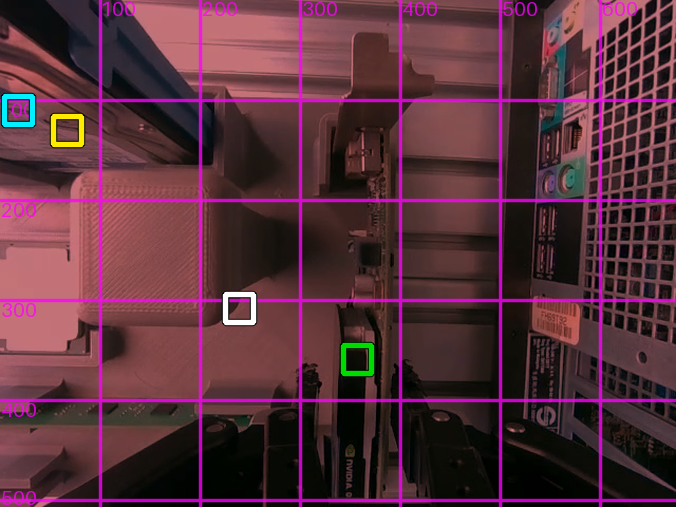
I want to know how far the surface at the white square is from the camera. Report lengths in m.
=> 0.214 meters
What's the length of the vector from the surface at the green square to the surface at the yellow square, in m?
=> 0.118 meters
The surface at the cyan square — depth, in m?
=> 0.110 meters
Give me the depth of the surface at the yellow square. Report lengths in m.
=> 0.129 meters
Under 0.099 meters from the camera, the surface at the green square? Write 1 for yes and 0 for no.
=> 0
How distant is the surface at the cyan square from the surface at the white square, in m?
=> 0.128 meters
